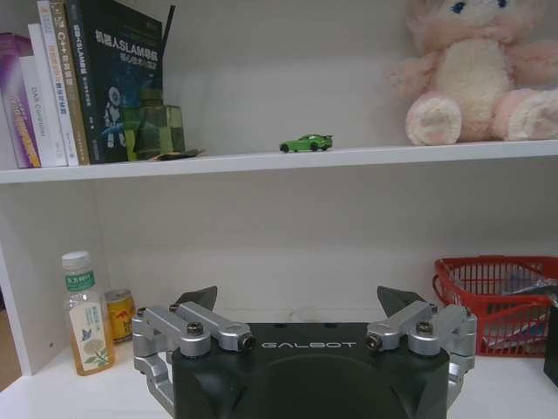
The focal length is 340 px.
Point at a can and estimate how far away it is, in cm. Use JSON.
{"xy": [119, 314], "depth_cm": 64.5}
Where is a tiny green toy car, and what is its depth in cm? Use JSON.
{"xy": [306, 144], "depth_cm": 50.3}
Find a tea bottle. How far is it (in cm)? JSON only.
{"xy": [85, 314], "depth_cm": 55.4}
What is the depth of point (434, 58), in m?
0.540
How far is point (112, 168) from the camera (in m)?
0.486
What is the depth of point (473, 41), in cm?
50.7
